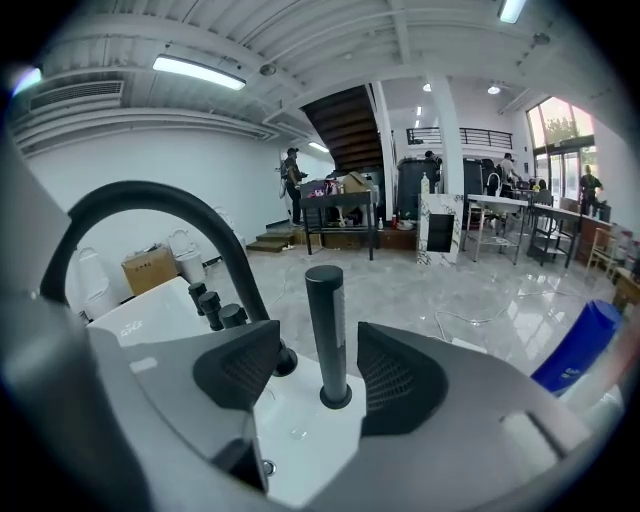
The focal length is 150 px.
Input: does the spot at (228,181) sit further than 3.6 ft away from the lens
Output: yes
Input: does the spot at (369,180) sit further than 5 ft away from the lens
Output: yes
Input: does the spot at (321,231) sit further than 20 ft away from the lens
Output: no
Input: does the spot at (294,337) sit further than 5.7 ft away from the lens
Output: no
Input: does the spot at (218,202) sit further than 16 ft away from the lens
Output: no
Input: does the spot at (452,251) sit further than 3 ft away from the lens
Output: yes
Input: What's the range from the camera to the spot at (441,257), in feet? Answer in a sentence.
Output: The spot at (441,257) lies at roughly 4.8 ft from the camera.
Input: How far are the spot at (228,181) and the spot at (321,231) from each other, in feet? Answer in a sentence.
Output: The estimated distance from the spot at (321,231) to the spot at (228,181) is 7.3 ft.
